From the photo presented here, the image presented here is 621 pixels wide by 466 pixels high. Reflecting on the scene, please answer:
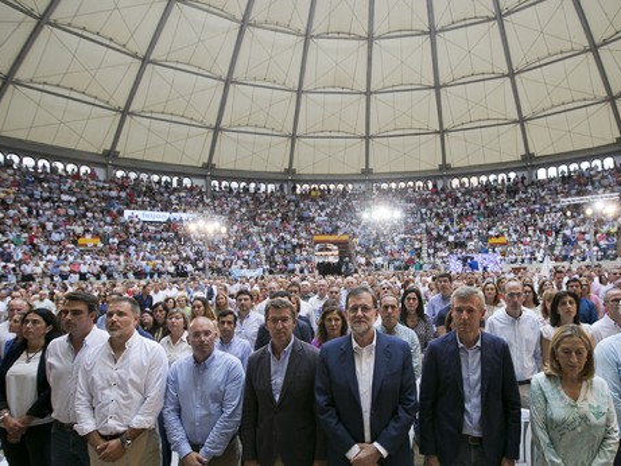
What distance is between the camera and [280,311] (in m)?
3.76

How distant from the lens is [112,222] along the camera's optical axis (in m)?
31.3

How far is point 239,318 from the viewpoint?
7374mm

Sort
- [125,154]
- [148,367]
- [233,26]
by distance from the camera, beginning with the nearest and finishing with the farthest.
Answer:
[148,367] → [233,26] → [125,154]

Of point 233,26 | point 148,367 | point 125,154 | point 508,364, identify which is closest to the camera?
point 508,364

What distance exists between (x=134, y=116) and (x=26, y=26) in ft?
26.5

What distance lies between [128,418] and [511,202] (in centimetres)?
3503

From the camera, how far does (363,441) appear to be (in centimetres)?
332

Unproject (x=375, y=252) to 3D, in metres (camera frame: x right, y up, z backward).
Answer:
(5.13, -1.53, -34.68)

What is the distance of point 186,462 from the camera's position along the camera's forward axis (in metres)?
3.70

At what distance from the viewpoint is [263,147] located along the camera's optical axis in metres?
36.6

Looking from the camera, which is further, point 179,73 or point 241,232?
point 241,232

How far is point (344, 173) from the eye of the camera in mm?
38621

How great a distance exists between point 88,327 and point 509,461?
3700mm

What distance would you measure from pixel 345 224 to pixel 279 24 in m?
16.1

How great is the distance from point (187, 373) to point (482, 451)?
247 cm

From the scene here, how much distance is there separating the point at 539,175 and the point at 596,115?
6652 millimetres

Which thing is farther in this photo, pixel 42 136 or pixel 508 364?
pixel 42 136

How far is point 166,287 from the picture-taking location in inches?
645

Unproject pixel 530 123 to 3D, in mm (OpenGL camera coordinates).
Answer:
(16171, 8096, -31363)

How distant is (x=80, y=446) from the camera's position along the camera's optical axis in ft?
13.1

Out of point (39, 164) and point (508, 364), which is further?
point (39, 164)

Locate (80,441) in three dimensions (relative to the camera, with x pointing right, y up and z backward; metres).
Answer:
(-1.92, -1.75, -3.99)
